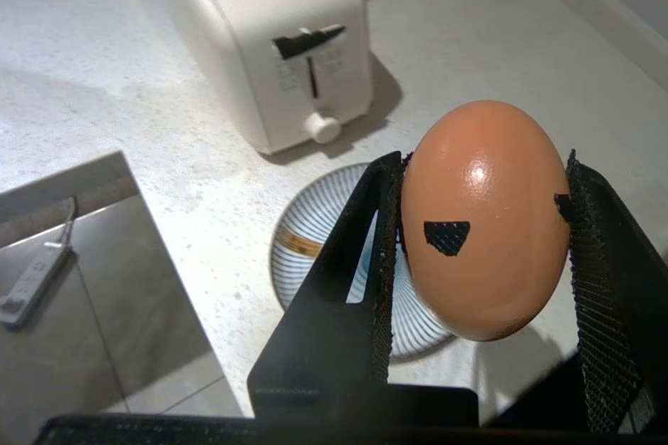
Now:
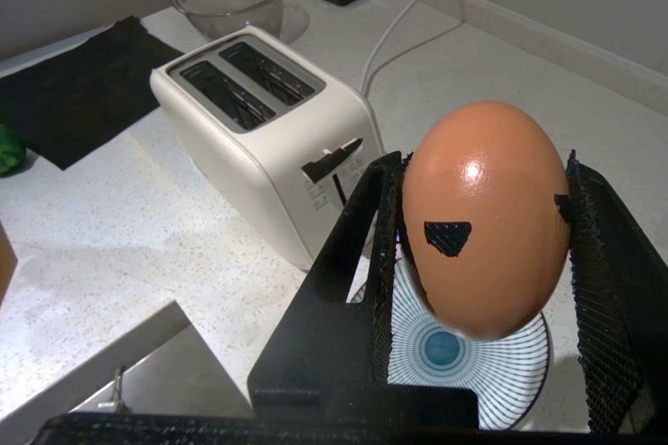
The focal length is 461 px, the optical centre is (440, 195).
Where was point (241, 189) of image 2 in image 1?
[207, 50]
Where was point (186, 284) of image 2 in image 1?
[137, 137]
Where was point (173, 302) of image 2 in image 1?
[118, 152]
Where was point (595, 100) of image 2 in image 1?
[603, 59]
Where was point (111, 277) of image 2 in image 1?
[58, 111]
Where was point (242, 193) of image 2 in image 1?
[208, 55]
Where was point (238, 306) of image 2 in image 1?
[186, 172]
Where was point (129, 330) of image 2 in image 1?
[68, 168]
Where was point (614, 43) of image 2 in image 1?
[640, 4]
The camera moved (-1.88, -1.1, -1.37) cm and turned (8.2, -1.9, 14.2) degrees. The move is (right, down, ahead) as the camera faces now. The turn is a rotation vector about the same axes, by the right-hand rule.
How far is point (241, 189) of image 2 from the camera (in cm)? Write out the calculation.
Same point in image 1: (207, 50)
Lens distortion: small
With the camera's turn undone = (207, 50) rotated by (-8.2, 1.9, -14.2) degrees = (212, 177)
Shift in x = 212 - 241 = -29 px
Pixels from centre = 212 - 440 = -228 px
Depth = (focal length * move right - pixels from centre * move ahead) / shift = (461 * (-1.88) - (-228) * (-1.37)) / (-29) = (-866.68 - 312.36) / (-29) = -1179.04 / (-29) = 40.7 cm
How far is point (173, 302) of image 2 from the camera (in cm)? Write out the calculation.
Same point in image 1: (118, 152)
Lens distortion: small
With the camera's turn undone = (118, 152) rotated by (-8.2, 1.9, -14.2) degrees = (145, 295)
Shift in x = 145 - 173 = -28 px
Pixels from centre = 145 - 440 = -295 px
Depth = (focal length * move right - pixels from centre * move ahead) / shift = (461 * (-1.88) - (-295) * (-1.37)) / (-28) = (-866.68 - 404.15) / (-28) = -1270.83 / (-28) = 45.4 cm
